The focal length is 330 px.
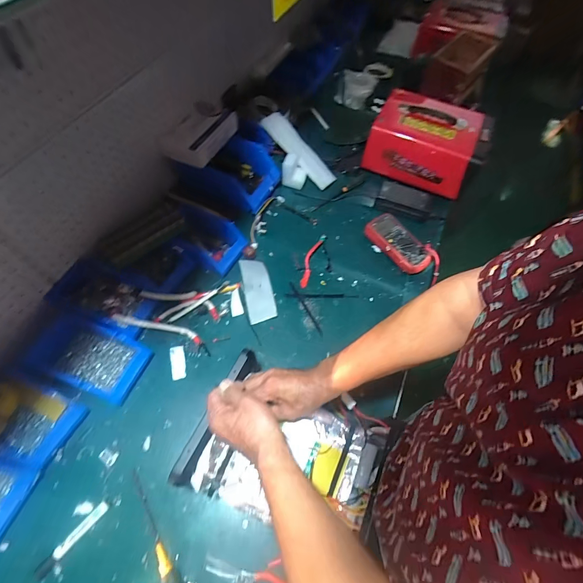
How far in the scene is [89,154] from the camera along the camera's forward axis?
610mm

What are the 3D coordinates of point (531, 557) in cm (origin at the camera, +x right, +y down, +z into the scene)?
(11.4, 12.6, 15.5)

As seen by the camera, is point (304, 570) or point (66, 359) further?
point (66, 359)

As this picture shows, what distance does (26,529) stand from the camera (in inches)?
21.21

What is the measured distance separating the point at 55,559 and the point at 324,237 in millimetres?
809

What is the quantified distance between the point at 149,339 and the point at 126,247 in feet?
0.668

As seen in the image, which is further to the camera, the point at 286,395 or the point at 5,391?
the point at 5,391

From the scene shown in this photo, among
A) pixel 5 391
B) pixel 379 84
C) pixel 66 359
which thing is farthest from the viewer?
pixel 379 84

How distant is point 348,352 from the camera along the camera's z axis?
1.562 feet

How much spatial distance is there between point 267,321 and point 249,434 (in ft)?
1.192

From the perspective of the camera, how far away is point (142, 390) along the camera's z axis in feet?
2.137

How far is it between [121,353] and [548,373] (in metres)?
0.683

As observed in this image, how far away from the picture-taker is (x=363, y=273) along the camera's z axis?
825mm

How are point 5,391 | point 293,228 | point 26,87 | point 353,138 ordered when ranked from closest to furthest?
1. point 26,87
2. point 5,391
3. point 293,228
4. point 353,138

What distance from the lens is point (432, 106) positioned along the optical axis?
3.031 ft

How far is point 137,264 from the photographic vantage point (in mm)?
710

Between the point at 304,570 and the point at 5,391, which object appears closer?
the point at 304,570

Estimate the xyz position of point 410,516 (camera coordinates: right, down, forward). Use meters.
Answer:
(0.106, 0.200, 0.291)

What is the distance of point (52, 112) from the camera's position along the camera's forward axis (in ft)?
1.688

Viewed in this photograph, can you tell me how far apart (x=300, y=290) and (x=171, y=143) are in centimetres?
45.8

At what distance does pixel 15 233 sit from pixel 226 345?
1.361ft

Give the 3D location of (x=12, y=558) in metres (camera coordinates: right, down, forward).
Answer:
(-0.442, 0.423, 0.518)

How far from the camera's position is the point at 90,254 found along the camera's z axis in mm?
666
